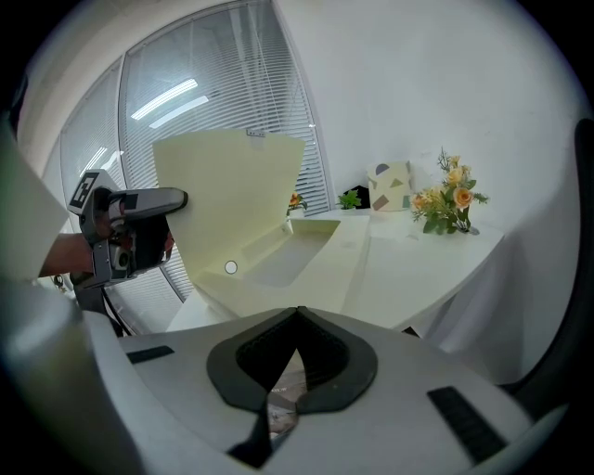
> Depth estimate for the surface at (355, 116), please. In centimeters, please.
~54.0 centimeters
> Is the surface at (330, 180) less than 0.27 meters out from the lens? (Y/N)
N
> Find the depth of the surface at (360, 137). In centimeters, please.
~58.2 centimeters
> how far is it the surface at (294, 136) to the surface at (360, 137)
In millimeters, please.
~328 millimeters
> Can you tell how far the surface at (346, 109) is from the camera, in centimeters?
~52.6 centimeters
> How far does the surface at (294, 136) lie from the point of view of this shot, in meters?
~0.586 meters
